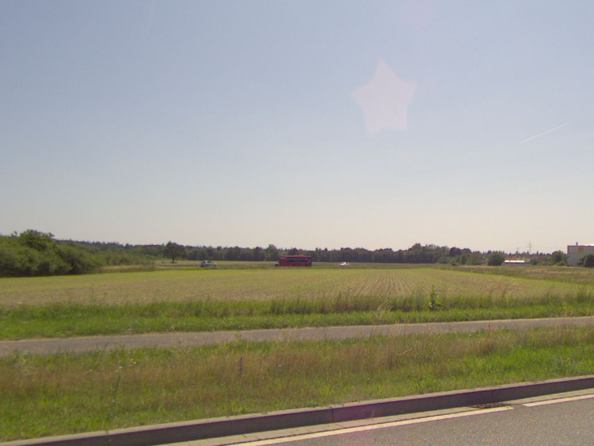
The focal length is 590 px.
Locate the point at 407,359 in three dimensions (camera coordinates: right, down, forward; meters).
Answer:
(1.61, 1.92, 8.35)

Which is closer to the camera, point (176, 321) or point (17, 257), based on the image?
point (176, 321)

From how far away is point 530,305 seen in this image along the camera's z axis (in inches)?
653

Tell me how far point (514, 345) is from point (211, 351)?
4836mm

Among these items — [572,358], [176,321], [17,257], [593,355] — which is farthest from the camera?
[17,257]

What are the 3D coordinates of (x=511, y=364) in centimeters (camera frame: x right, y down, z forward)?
(305, 194, 794)

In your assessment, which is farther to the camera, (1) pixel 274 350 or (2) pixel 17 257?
(2) pixel 17 257

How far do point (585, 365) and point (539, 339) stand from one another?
1910 millimetres

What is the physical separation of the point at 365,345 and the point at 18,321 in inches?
303

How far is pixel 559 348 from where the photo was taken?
8701 millimetres

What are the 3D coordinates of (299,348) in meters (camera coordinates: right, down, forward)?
(0.06, 2.05, 9.99)

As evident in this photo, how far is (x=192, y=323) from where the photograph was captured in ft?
42.6

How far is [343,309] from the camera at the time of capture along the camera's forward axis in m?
15.2

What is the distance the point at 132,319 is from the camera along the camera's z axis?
42.9ft

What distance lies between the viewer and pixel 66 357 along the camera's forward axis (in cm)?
914

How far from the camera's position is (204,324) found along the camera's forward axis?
502 inches

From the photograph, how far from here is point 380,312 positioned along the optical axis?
47.7 feet

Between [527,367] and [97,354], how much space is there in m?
6.07

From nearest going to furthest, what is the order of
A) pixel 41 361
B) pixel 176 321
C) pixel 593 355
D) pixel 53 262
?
pixel 593 355, pixel 41 361, pixel 176 321, pixel 53 262

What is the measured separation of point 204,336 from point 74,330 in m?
2.50

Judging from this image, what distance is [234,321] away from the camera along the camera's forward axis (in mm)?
13272

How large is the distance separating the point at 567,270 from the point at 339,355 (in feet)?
194

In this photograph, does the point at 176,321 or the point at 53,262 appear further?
the point at 53,262
